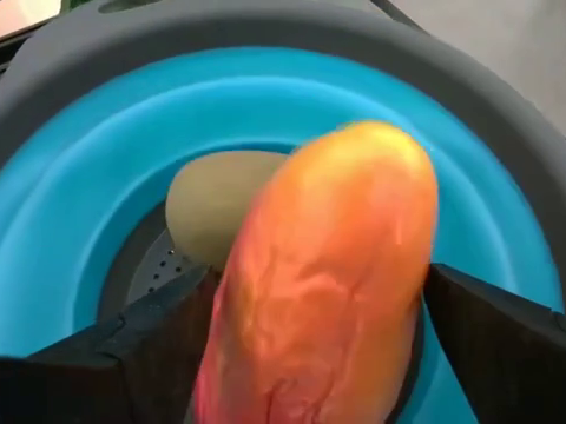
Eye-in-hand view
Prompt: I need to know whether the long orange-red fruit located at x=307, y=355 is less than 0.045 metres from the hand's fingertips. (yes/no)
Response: yes

